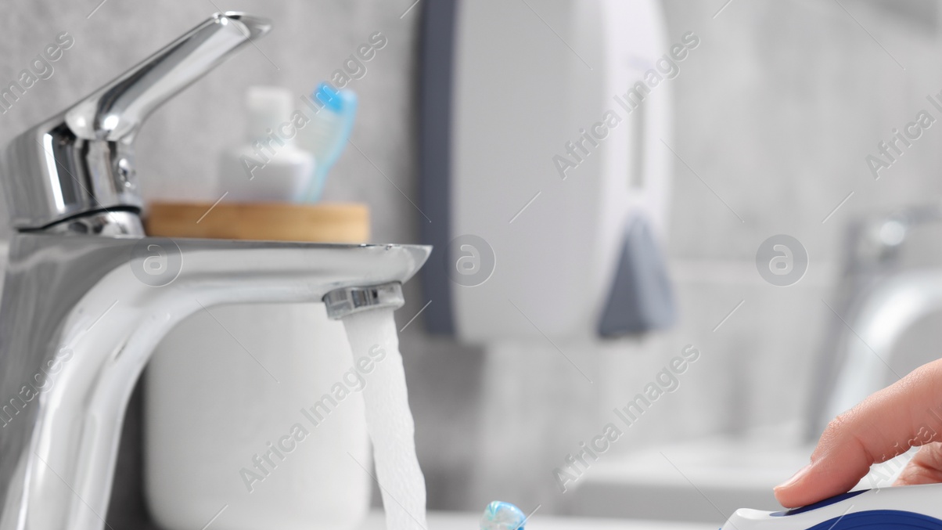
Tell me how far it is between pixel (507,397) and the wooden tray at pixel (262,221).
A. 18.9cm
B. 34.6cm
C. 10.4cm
B
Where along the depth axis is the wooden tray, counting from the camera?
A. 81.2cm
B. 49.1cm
A
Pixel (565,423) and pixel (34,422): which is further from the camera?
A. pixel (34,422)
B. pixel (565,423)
B
